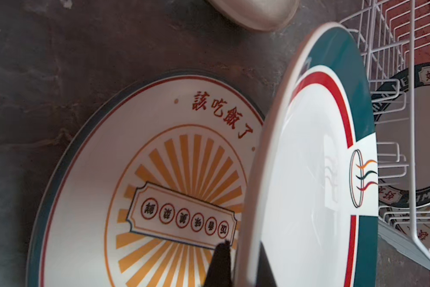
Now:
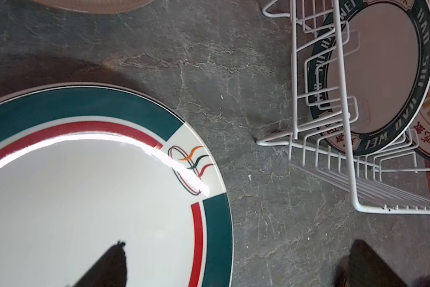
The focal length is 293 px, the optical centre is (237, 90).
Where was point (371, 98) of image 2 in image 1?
[416, 162]
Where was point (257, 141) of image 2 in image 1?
hidden
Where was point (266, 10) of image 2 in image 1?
hidden
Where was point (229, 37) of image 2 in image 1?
hidden
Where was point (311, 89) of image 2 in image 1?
hidden
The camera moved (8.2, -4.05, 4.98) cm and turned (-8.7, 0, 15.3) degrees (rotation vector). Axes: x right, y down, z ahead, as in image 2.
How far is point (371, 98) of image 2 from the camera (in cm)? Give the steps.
In image 1: (416, 162)
Lens distortion: small, but non-square pixels can throw off triangulation
Depth by eye ≈ 30.6 cm
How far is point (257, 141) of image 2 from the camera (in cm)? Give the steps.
In image 1: hidden, so can't triangulate
Depth by eye ≈ 30.7 cm
